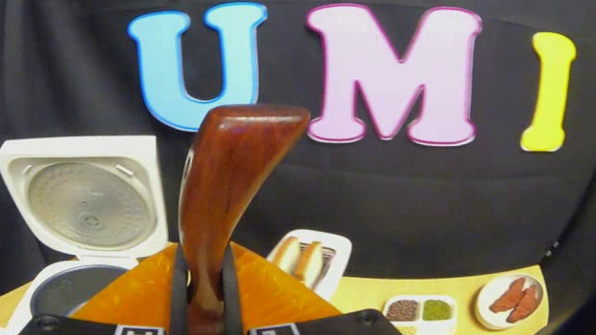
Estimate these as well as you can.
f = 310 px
Input: does the camera sit more than 6 in from the spoon located at (231, 177)
True or false?
Output: false
Input: depth of the open cooker located at (67, 292)
Reply in plain English.
Output: 14.3 in from the camera.
Input: More than 50 in between the camera and pixel (44, 15)? True or false?
Output: false
Input: whether pixel (41, 283) is farther from the viewer than pixel (36, 67)
True or false?
Output: false
Input: I want the one farther from the camera, pixel (164, 88) or pixel (266, 155). Reply in plain English.
Output: Pixel (164, 88) is further away.
